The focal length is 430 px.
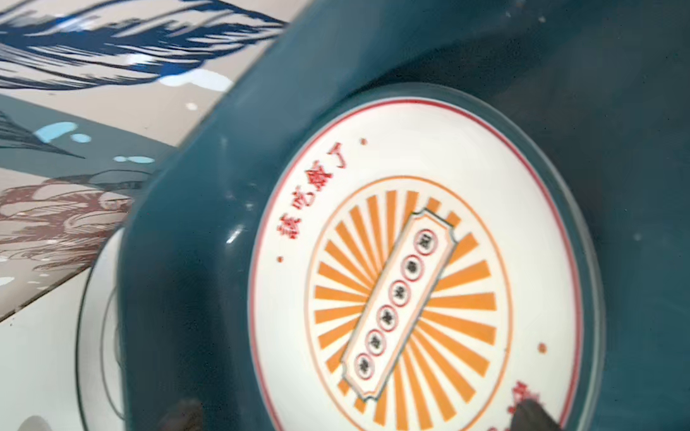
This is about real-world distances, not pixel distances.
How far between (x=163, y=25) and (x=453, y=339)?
0.630 ft

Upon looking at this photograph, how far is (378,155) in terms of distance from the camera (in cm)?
21.2

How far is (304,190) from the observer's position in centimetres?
24.1

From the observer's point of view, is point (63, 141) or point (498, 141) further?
point (63, 141)

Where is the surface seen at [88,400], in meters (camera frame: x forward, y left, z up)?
(0.385, 0.218, -0.146)

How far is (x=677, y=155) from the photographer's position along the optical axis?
14.8cm

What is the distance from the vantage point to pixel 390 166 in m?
0.208

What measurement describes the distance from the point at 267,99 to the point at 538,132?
0.125m

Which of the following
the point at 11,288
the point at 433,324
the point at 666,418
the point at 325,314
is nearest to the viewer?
the point at 666,418

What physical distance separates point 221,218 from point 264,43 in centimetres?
10.5

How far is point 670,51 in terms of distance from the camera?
5.92 inches

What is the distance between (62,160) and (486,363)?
0.968 feet

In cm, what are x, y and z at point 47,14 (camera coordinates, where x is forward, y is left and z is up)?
(18.9, 13.3, 8.5)

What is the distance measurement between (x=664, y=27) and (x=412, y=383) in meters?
0.166

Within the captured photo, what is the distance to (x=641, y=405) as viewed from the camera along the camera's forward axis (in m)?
0.151

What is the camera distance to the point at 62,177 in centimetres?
31.9

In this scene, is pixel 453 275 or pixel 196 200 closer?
pixel 453 275

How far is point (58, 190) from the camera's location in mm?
336

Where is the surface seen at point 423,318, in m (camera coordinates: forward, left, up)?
(0.190, -0.035, -0.042)

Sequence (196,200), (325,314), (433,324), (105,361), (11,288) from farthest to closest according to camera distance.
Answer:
(11,288), (105,361), (196,200), (325,314), (433,324)

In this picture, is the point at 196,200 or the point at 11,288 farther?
the point at 11,288

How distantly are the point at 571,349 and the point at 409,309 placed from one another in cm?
6.9

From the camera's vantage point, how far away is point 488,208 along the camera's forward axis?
17.2cm
